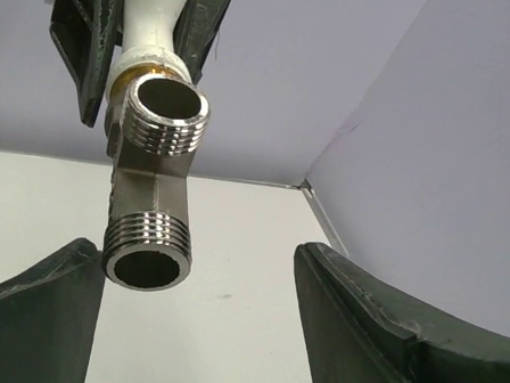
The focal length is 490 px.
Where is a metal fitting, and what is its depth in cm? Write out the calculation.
Position in the image: (158, 112)
Edge pixels: (137, 289), (163, 68)
Size in pixels = √((163 − 137)² + (289 − 68)²) = 223 px
Real size ≈ 5.5 cm
Distance from the camera = focal length × real size ÷ size in pixels = 490 × 5.5 ÷ 223 = 12.1 cm
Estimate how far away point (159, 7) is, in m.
0.179
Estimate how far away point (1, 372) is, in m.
0.077
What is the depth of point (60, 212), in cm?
73.5
